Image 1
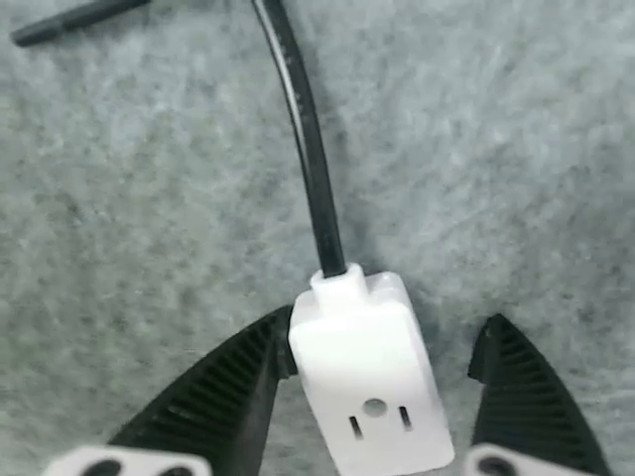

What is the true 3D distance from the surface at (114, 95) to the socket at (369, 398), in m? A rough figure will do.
About 0.11 meters, straight-line.
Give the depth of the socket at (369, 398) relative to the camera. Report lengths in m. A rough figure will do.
Estimated at 0.13 meters.
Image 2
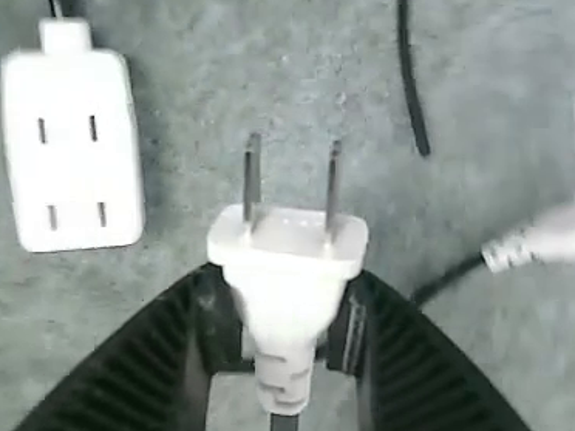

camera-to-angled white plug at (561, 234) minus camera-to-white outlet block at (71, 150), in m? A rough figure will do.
The angled white plug at (561, 234) is 0.04 meters farther back.
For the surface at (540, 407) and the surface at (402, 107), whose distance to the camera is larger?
The surface at (540, 407) is further away.
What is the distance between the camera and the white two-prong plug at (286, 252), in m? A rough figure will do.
Looks like 0.13 meters.
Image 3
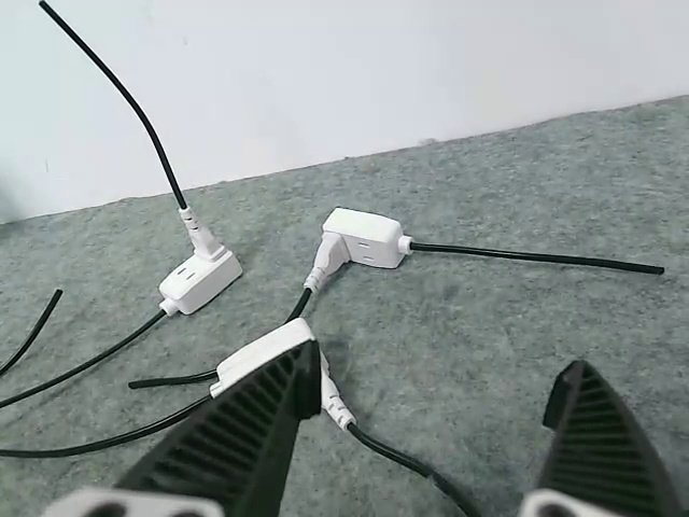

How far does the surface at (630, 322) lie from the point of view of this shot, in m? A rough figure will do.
The depth is 0.22 meters.
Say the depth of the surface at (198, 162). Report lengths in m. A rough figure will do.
Roughly 0.45 meters.
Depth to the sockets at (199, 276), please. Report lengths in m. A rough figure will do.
Somewhere near 0.31 meters.
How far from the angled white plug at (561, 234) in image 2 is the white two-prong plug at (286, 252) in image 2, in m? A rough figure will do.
I'd say 0.12 meters.
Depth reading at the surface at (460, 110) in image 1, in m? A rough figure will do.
0.11 meters or so.
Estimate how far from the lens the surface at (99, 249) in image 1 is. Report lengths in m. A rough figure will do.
Roughly 0.14 meters.
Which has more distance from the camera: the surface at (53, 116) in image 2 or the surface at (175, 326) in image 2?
The surface at (53, 116) in image 2 is further away.
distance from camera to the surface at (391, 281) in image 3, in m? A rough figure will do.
It's 0.28 meters away.
